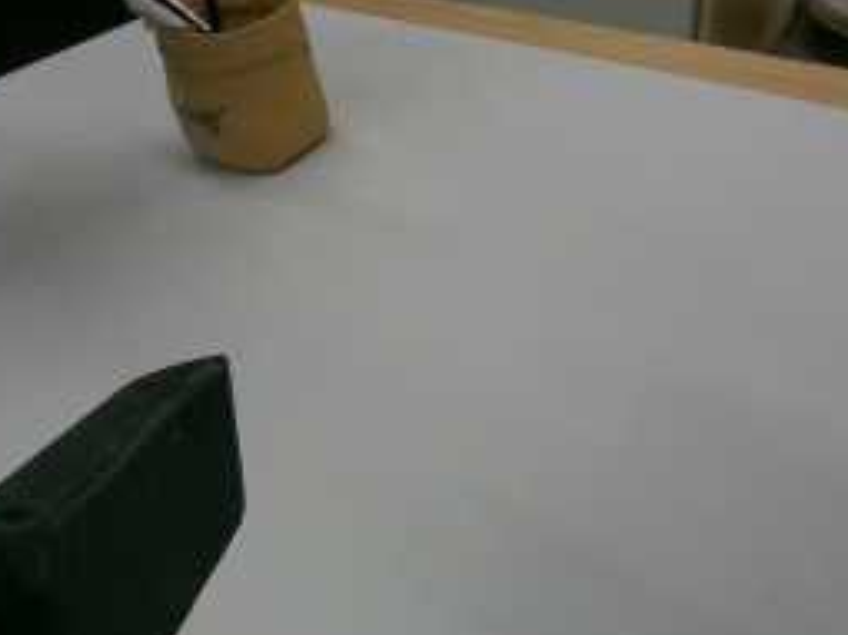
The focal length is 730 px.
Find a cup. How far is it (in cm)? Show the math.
Position in the image: (241, 71)
Edge pixels: (169, 99), (310, 60)
Apparent size = √((310 - 169)² + (99 - 60)²) = 146 px
Actual size ≈ 7.7 cm
Depth = focal length · actual size / apparent size = 730 · 7.7 / 146 = 38.5 cm
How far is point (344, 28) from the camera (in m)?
0.540
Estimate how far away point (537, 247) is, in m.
0.324
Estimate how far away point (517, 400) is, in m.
0.260
